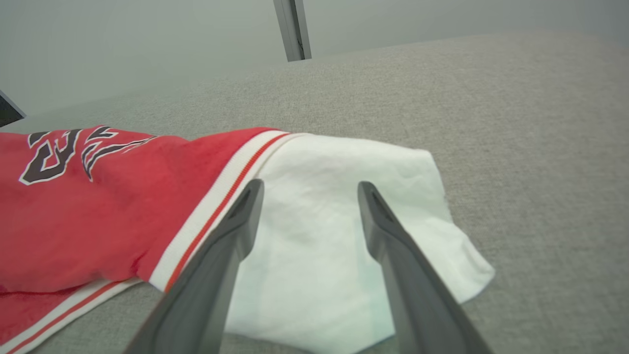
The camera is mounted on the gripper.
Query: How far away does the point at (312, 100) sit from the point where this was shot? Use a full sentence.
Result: From where the picture was taken, the point at (312, 100) is about 22.9 centimeters away.
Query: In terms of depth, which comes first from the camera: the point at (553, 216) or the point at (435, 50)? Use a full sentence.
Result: Of the point at (435, 50) and the point at (553, 216), the one nearer the lens is the point at (553, 216).
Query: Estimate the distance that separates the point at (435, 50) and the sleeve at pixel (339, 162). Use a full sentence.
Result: distance from the point at (435, 50) to the sleeve at pixel (339, 162) is roughly 24.5 centimeters
